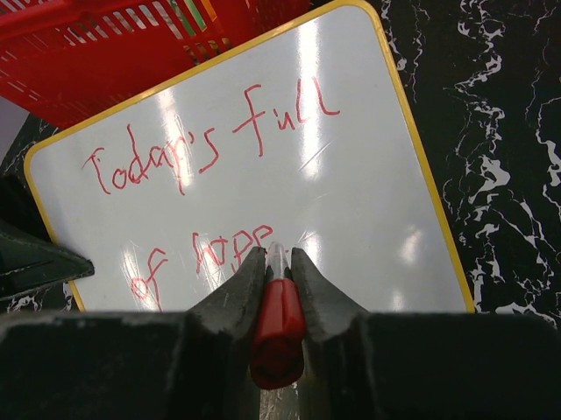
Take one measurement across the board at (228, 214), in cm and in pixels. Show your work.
True size ≈ 31.9 cm
Opposite edges: (93, 260), (422, 149)
Apparent size = √((422 - 93)² + (260 - 149)²) = 347 px
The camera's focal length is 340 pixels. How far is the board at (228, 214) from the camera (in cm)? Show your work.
Distance from the camera = focal length × true size / apparent size = 340 × 31.9 / 347 = 31.3 cm
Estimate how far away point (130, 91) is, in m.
0.43
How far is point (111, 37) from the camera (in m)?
0.34
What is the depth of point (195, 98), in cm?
29.2
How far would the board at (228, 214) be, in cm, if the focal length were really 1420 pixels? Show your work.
Distance from the camera = focal length × true size / apparent size = 1420 × 31.9 / 347 = 130.5 cm
